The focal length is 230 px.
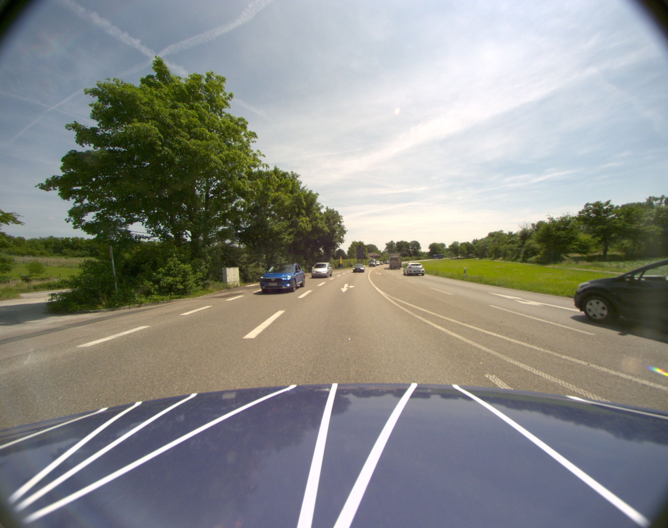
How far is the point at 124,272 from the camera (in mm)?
16956

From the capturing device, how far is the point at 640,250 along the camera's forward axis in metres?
62.2

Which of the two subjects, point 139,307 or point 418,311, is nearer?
point 418,311

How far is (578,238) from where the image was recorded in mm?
42662

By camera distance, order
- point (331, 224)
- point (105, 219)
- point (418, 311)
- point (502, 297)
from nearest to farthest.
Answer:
point (418, 311)
point (502, 297)
point (105, 219)
point (331, 224)

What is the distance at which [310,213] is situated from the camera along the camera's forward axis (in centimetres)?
3201

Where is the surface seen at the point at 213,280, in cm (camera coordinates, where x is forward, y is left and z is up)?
(1481, 771, -88)

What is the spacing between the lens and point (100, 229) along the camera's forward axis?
37.5ft

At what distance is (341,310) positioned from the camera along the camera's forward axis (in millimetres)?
8332

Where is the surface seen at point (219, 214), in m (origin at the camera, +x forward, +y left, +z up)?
(16.51, 8.18, 3.69)

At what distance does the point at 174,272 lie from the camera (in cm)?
1223

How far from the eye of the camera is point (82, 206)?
10.5 metres

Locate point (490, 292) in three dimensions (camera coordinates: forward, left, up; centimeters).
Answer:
(1187, -782, -129)

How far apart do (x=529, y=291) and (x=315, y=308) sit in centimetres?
1099

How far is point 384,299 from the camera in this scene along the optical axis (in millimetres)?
10391

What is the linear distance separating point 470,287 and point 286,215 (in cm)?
1938

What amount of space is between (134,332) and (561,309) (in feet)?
42.1

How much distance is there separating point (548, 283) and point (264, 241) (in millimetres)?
21566

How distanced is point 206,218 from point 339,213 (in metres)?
35.5

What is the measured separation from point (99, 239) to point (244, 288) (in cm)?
744

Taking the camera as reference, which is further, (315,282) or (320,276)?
(320,276)

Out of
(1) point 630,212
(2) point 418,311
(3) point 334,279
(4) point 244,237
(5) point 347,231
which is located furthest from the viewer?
(1) point 630,212

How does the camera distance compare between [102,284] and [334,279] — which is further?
[334,279]
